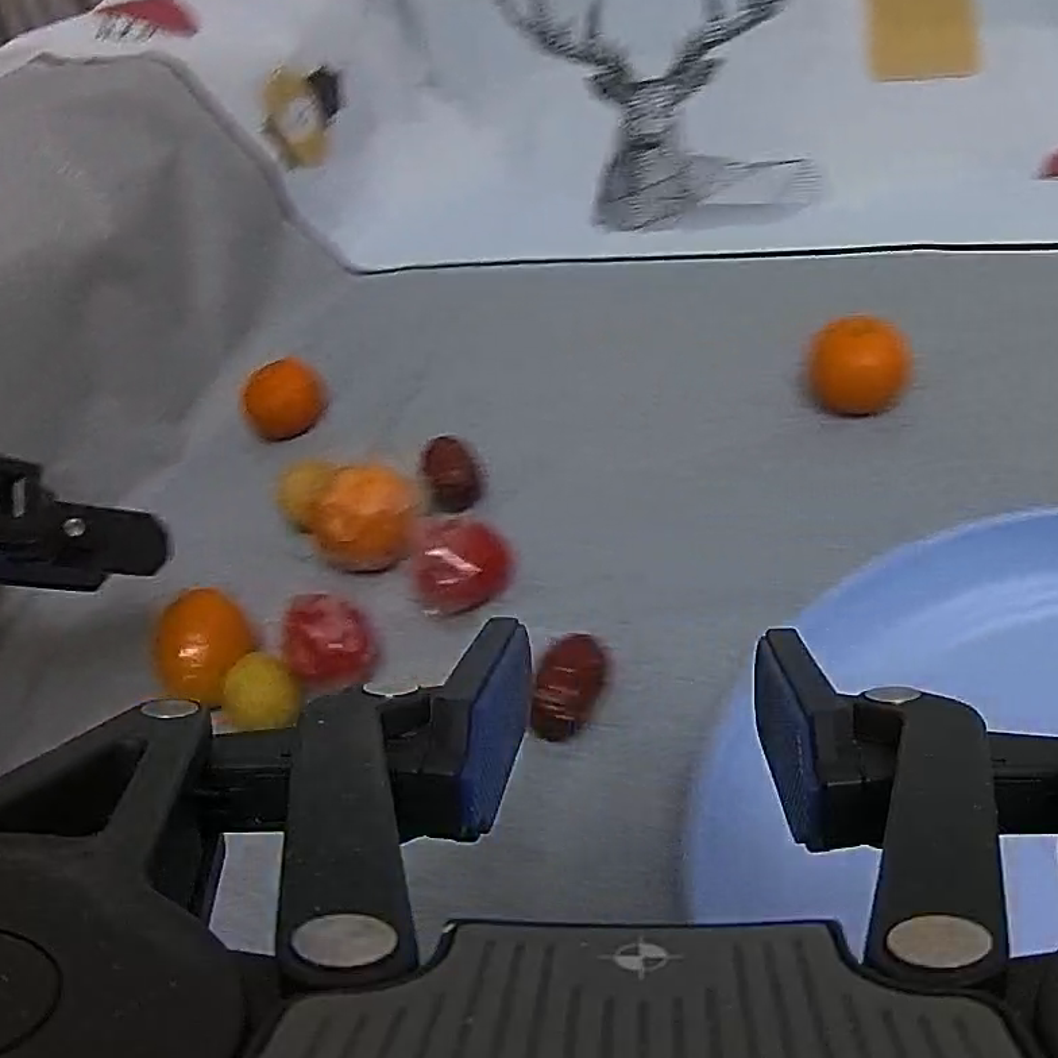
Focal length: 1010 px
If this photo were cropped to just its right half, would most of the small yellow fruit at 259,686 survive the crop? No
After rotating the image 360 degrees, is the small yellow fruit at 259,686 on the left or right of the orange at 858,356? Left
